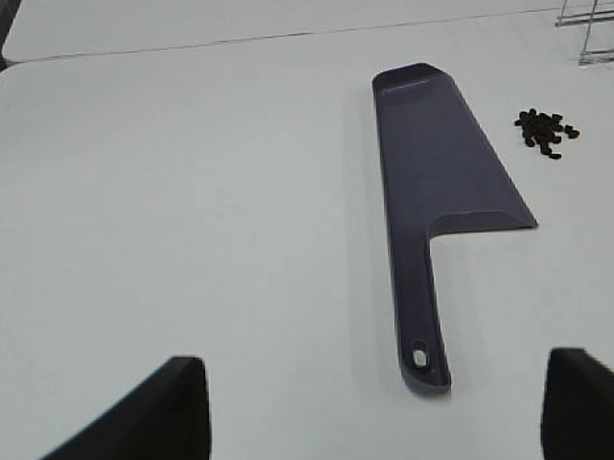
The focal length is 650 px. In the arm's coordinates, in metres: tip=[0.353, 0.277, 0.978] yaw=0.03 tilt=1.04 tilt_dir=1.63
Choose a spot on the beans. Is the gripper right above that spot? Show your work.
Beans: at (544, 132)
Spot straight below the gripper: below the image
Gap right in the image ~ 0.138 m
Gap up in the image ~ 0.342 m
Image right, in the arm's axes = (cos(yaw), sin(yaw)) = (cos(0.03), sin(0.03)) = (1.000, 0.030)
Image up, in the arm's axes = (-sin(yaw), cos(yaw)) = (-0.030, 1.000)
Move = gap right * image right + gap up * image up = 0.138 * (1.000, 0.030) + 0.342 * (-0.030, 1.000) = (0.128, 0.346) m
Goal = tip + move = (0.353, 0.277) + (0.128, 0.346) = (0.481, 0.623) m
Length of the move = sqrt(0.128**2 + 0.346**2) = 0.369 m
Lined up (within 0.02 m)? 0.369 >= 0.02, so no
